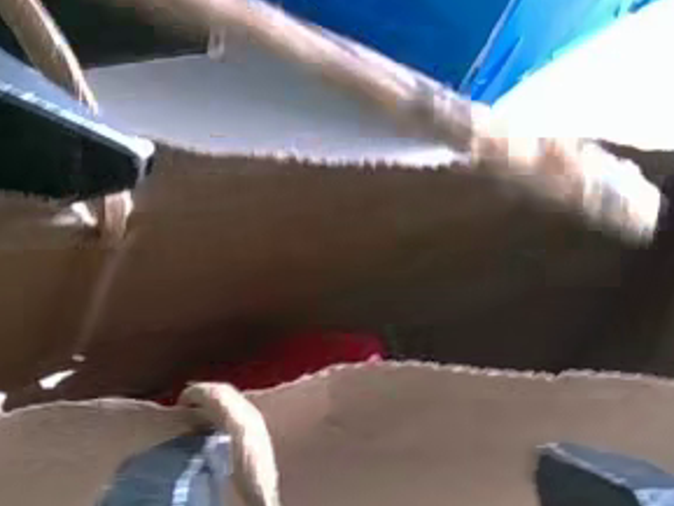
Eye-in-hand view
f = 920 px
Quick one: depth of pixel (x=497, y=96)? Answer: 478 millimeters, roughly.
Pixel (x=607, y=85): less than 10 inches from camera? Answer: Nope
